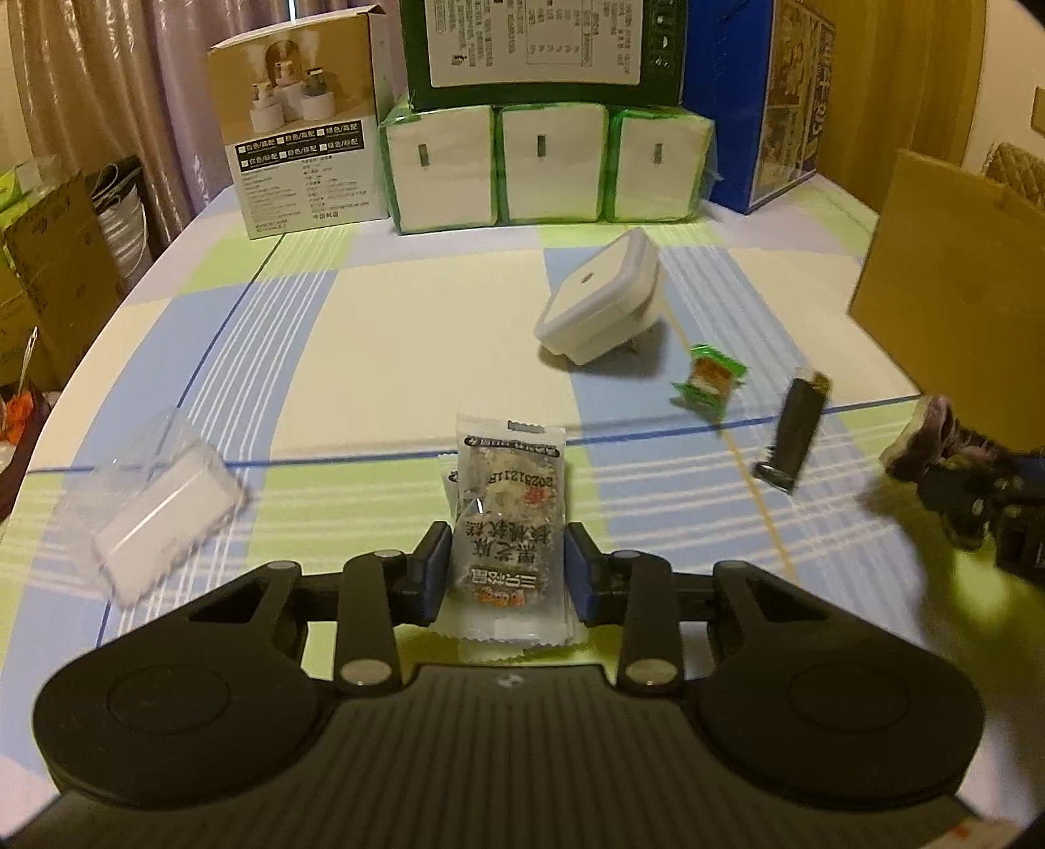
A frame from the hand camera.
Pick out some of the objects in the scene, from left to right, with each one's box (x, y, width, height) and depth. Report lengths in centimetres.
- brown cardboard box: [208, 6, 185, 232]; 29.3 cm
- dark green box: [400, 0, 288, 110]; 26.3 cm
- white plastic box: [498, 103, 111, 120]; 32.1 cm
- white plastic box: [535, 228, 129, 138]; 20.2 cm
- green wrapped candy: [673, 345, 75, 76]; 21.9 cm
- blue box: [683, 0, 153, 214]; 28.8 cm

